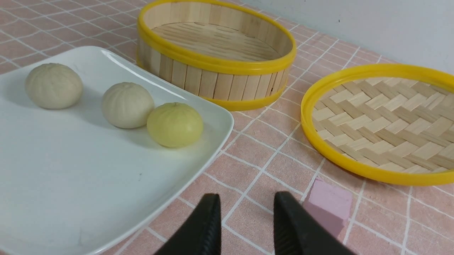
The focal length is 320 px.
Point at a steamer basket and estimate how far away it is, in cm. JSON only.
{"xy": [216, 81], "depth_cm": 38.6}
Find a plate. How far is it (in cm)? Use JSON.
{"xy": [71, 170], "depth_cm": 28.9}
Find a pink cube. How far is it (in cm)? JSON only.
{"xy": [332, 205], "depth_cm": 26.6}
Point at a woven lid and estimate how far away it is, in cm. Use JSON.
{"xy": [383, 120], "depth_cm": 41.9}
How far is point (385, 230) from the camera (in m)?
0.298
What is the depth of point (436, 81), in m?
0.444
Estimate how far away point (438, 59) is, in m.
0.653
